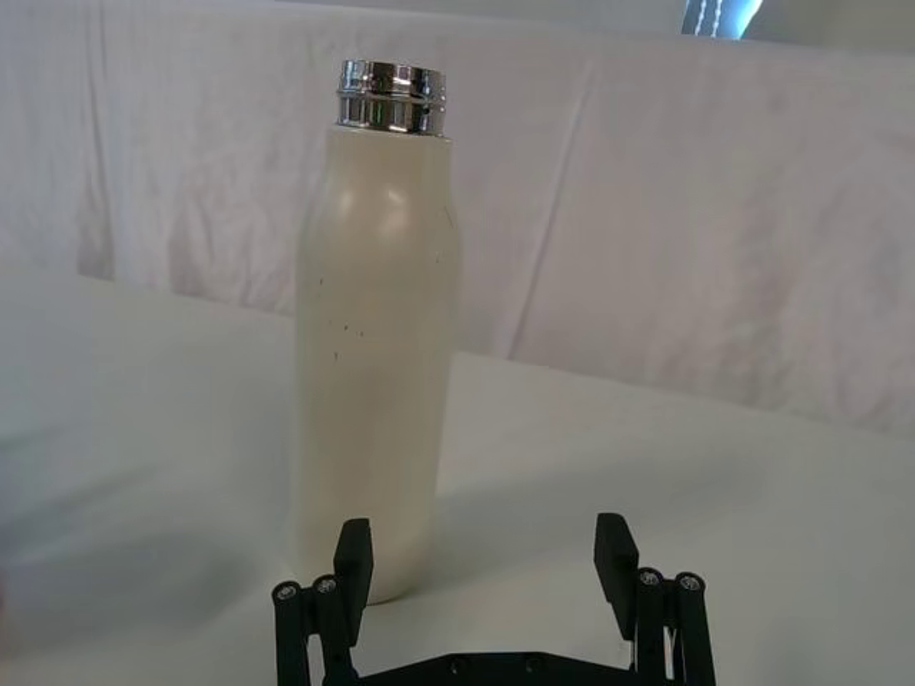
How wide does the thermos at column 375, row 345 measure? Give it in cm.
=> That'd be about 6.2 cm.
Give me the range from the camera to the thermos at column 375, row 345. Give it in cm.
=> I'd estimate 20.7 cm.
